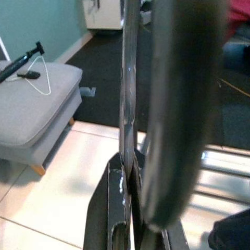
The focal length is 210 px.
Distance of pixel 177,35 from the lens, in centimeters? Roughly is fine. Spell it out.
Seven centimetres
For this image, determine the depth of pixel 199,69. In centimeters, please. Roughly is fine. Spell it out.
Seven centimetres
Determine whether pixel 170,186 is positioned at a distance of less than 5 centimetres from the camera.
No
